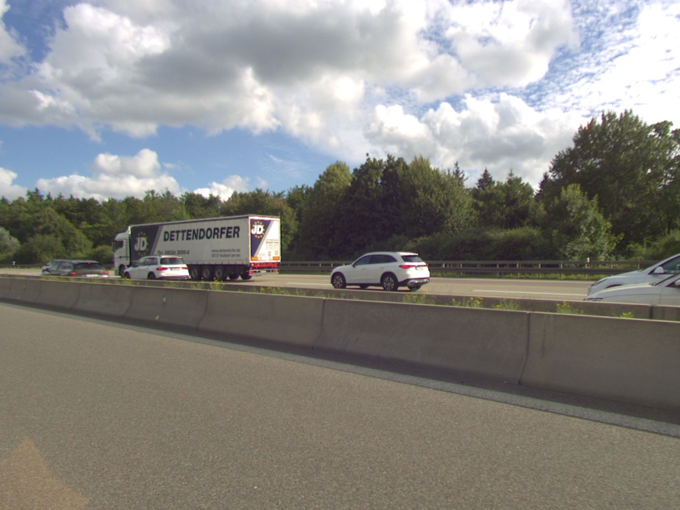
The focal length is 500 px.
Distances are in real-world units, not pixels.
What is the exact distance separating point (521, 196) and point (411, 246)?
19.5m

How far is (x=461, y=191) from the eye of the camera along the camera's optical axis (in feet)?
149

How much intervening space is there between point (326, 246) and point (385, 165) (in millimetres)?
9966

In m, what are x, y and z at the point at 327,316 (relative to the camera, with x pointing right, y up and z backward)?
(-0.18, -0.95, -8.05)

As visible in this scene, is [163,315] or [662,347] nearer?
[662,347]

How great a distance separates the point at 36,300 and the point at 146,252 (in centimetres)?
2051

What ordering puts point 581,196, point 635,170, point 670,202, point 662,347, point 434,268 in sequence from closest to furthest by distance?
point 662,347 < point 434,268 < point 581,196 < point 670,202 < point 635,170

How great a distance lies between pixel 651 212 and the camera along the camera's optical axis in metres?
41.0

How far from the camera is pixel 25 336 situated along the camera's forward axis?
10.5m

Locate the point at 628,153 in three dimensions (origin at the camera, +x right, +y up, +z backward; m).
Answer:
(23.35, 7.96, -39.24)

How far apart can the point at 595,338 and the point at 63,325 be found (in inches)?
454

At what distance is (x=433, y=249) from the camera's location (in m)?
40.8

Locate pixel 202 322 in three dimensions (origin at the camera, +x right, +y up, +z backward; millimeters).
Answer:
(-2798, -1339, -10497)

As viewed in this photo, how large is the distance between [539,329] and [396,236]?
4075cm

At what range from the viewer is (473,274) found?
105 feet

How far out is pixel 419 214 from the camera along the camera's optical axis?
44.4 meters

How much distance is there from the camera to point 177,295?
37.4 feet

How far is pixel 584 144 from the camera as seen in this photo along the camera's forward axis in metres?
42.5

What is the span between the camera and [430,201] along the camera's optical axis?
4233 centimetres

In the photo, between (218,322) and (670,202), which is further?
(670,202)

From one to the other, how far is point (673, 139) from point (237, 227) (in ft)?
122

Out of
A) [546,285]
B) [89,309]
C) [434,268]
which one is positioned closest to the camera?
[89,309]

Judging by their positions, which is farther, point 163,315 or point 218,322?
point 163,315
